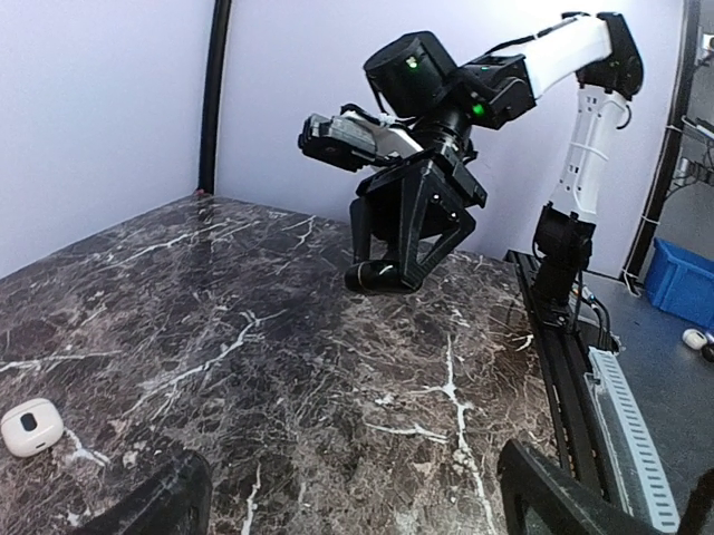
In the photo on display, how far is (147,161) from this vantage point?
68.1 centimetres

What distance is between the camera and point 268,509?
0.713 ft

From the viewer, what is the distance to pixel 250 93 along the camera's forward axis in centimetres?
79.3

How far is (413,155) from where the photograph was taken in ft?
0.947

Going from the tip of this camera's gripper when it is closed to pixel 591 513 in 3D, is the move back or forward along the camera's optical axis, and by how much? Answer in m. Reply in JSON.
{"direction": "back", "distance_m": 0.038}

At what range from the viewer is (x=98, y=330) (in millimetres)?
346

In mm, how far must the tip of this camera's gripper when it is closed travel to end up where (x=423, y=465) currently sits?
211

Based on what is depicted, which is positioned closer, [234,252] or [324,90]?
[234,252]

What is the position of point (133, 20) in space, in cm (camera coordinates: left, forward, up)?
(38.5, 51.1, 44.7)

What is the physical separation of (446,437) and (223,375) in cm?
20.7

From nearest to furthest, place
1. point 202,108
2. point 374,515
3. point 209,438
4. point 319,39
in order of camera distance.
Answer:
point 374,515
point 209,438
point 319,39
point 202,108

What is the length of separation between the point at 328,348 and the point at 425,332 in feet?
0.407

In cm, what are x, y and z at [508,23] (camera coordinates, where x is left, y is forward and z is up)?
(-30.9, 58.9, 47.3)

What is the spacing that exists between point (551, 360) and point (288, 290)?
346 millimetres

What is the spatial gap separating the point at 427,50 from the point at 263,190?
2.100ft

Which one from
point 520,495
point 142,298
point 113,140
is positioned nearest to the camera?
point 520,495

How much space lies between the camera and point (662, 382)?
37.9 cm

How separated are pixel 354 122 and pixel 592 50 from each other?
13.32 inches

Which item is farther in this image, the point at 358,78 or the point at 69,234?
the point at 358,78

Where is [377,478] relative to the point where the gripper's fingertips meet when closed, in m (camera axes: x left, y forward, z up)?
(-0.020, 0.161, -0.100)

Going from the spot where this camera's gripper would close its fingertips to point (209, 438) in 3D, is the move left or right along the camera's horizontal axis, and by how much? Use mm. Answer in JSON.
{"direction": "left", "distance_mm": 109}

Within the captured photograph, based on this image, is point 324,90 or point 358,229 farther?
point 324,90

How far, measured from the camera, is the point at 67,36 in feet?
1.309

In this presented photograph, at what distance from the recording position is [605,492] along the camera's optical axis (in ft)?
0.799

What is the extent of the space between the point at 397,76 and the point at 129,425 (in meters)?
0.363

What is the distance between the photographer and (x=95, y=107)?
0.510 metres

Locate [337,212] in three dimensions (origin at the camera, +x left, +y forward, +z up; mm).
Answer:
(23, 844, 126)
